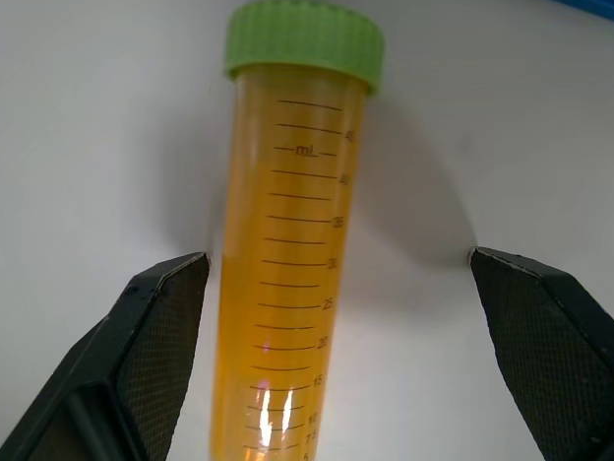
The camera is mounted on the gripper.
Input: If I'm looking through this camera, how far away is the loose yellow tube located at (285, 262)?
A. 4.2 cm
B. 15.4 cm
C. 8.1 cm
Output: C. 8.1 cm
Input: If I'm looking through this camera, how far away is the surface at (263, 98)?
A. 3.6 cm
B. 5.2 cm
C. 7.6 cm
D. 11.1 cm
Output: C. 7.6 cm
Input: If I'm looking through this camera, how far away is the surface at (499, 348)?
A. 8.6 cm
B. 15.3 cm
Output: A. 8.6 cm
